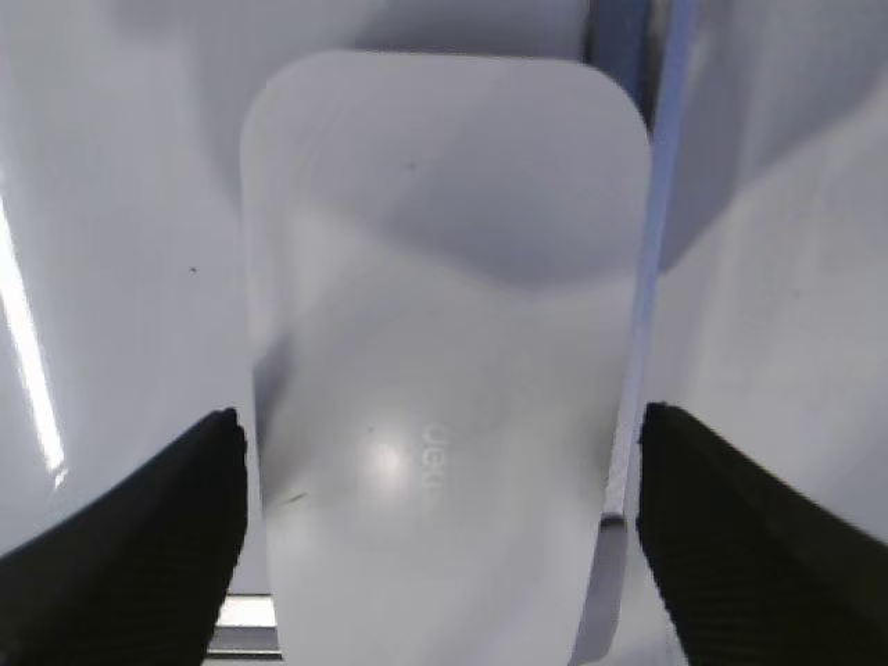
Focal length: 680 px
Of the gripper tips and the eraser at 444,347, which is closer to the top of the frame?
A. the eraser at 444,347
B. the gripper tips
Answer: A
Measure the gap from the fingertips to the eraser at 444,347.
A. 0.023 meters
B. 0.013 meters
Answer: A
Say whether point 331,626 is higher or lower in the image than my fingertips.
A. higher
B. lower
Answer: B
